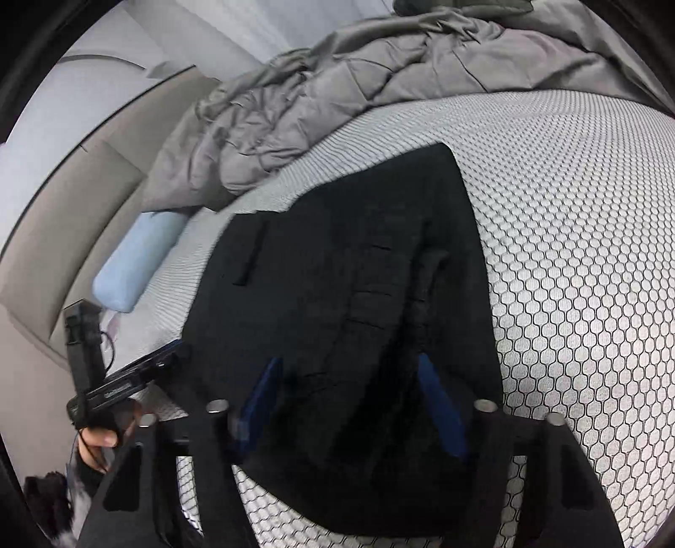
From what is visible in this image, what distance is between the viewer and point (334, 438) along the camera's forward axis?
0.349 ft

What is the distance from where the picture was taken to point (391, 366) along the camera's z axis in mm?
126

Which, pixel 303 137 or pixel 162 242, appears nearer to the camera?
pixel 303 137

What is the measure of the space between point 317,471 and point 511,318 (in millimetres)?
123

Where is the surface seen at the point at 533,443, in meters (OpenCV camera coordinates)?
(0.057, 0.047, 0.054)

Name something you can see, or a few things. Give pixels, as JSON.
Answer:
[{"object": "pants", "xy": [338, 261]}, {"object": "light blue pillow", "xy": [135, 261]}]

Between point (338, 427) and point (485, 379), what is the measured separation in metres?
0.072

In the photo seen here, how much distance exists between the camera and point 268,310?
169 mm

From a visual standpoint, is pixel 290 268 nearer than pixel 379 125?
Yes

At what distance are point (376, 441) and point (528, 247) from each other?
5.56 inches

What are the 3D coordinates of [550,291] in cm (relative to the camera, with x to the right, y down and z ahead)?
(11.0, 0.1, 11.0)

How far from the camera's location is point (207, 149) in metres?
0.554

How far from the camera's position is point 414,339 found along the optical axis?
0.430 ft

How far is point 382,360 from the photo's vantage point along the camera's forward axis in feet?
0.406

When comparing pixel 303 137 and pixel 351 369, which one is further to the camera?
pixel 303 137

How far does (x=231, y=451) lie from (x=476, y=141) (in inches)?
12.89

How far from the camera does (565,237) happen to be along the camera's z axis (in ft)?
0.397

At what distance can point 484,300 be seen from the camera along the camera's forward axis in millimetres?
123
